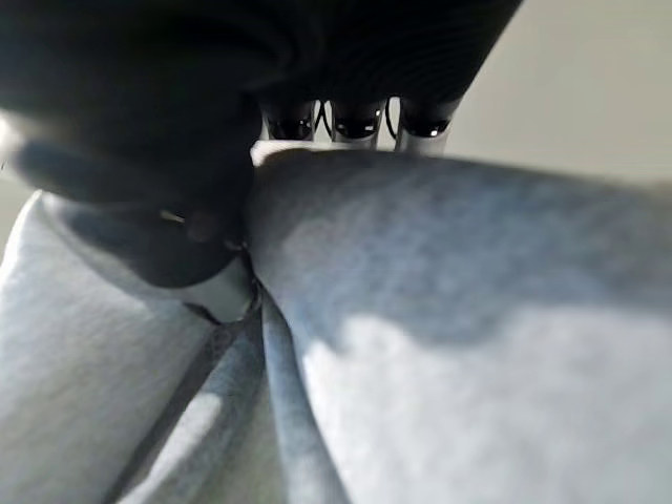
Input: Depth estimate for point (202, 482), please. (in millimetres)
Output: Its depth is about 80 millimetres.
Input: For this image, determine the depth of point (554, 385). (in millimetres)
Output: 46 millimetres.
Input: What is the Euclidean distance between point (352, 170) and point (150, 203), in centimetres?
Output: Around 4.4 centimetres.
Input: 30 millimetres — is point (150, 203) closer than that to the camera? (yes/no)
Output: no
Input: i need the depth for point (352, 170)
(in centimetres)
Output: I'd estimate 7.8 centimetres.
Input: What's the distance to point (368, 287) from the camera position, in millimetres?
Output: Looks like 66 millimetres.
